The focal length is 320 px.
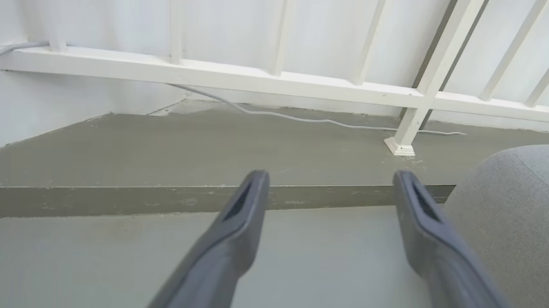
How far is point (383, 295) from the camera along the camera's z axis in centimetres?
57.3

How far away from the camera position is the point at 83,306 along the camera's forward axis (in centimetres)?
50.5

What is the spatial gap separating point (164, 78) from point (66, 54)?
0.520ft

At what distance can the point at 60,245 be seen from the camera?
57.9 centimetres

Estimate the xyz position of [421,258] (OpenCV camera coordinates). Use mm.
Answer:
(39, 28, 78)

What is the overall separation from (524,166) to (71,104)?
2.852ft

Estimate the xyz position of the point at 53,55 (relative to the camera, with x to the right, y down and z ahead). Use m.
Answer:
(-0.372, -0.167, 0.576)

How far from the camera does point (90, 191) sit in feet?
1.975

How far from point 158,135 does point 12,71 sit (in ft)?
0.880

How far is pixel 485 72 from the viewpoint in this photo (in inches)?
36.98

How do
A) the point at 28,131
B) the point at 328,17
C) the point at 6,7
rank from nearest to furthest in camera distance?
the point at 6,7 < the point at 28,131 < the point at 328,17

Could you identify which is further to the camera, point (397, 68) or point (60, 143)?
point (397, 68)

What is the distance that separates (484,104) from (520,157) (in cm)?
37.9

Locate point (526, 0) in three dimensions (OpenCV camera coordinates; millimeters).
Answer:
(713, -442, 798)

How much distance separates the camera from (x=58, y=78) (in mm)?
656

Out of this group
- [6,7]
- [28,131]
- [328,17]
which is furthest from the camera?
[328,17]

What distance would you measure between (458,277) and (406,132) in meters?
0.818

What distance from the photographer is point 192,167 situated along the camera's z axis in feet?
2.232

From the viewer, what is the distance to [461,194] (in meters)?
0.544

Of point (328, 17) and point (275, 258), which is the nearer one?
point (275, 258)

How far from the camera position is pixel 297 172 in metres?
0.716

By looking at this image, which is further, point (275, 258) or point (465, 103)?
point (465, 103)

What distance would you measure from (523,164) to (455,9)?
389mm
